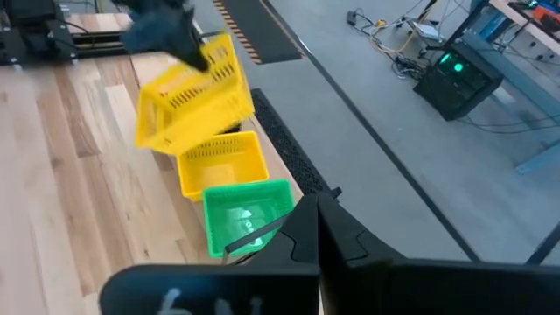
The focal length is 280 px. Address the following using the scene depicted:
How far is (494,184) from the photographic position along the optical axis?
226.1cm

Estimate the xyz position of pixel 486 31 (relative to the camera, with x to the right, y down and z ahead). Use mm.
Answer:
(1753, -1111, 2431)

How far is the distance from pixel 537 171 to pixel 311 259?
3.364 meters

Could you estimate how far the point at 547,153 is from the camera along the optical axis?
2.289 meters

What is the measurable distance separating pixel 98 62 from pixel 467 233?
2.193m

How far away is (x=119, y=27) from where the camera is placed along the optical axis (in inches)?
31.57

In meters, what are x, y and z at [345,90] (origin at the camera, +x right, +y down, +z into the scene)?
(0.516, -0.581, 2.396)

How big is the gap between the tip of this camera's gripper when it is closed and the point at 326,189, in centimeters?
94.7

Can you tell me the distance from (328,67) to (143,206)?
89.11 inches

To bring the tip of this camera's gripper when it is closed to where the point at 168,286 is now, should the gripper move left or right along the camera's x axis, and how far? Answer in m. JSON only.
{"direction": "left", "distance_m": 0.025}

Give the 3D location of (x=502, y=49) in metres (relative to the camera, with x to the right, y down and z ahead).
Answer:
(1.897, -0.956, 2.440)

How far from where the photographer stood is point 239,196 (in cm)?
52.5

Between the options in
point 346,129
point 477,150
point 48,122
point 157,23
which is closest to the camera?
point 157,23

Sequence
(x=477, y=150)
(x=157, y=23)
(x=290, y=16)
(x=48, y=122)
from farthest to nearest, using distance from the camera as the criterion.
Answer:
(x=290, y=16) → (x=477, y=150) → (x=48, y=122) → (x=157, y=23)

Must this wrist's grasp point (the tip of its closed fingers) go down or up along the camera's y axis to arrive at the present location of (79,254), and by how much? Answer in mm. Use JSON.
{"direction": "down", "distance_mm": 141}

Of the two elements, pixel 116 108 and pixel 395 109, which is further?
pixel 395 109

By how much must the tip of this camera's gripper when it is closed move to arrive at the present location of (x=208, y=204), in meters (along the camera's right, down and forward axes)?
(-0.140, 0.058, 0.378)

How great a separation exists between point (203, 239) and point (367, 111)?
2031mm

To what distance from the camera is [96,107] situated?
64.1cm

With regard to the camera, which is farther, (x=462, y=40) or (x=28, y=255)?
(x=462, y=40)

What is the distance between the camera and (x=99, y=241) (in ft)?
1.615

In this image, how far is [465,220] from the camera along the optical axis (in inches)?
76.70

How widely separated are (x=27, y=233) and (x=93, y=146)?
192 millimetres

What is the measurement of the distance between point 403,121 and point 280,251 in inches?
100.70

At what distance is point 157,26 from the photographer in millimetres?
279

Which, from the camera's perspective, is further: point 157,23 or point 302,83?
point 302,83

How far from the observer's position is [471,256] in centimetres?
177.7
